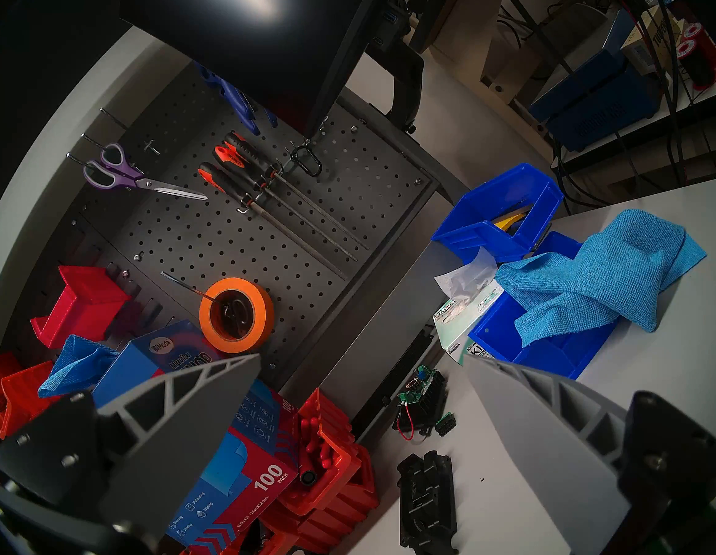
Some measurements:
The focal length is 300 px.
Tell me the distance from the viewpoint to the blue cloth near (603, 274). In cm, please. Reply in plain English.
Looking through the camera, the blue cloth near (603, 274) is about 23.9 cm away.
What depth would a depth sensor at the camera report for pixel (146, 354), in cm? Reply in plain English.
The distance from the camera to pixel (146, 354) is 29.4 cm.
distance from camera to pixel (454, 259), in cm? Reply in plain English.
The picture puts pixel (454, 259) at a depth of 52.4 cm.
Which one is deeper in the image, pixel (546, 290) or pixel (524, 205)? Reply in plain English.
When pixel (524, 205) and pixel (546, 290) are compared by camera distance, the farther is pixel (524, 205).
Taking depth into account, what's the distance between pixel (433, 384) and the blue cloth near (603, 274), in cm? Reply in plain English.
The blue cloth near (603, 274) lies at a distance from pixel (433, 384) of about 29.3 cm.
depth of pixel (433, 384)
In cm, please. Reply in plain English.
The depth of pixel (433, 384) is 45.5 cm.
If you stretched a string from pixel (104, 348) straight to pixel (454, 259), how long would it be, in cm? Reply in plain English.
A straight line from pixel (104, 348) to pixel (454, 259) would be 54.5 cm long.
